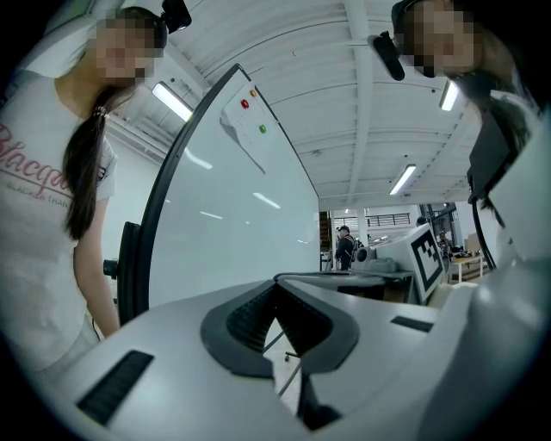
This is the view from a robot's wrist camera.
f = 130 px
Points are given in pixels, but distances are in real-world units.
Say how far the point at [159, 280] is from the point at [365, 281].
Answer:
9.1 inches
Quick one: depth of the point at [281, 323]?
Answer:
3.6 inches
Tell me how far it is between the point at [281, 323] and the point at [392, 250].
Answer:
5.4 inches
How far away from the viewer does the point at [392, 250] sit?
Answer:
4.5 inches
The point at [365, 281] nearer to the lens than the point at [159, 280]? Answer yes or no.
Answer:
yes
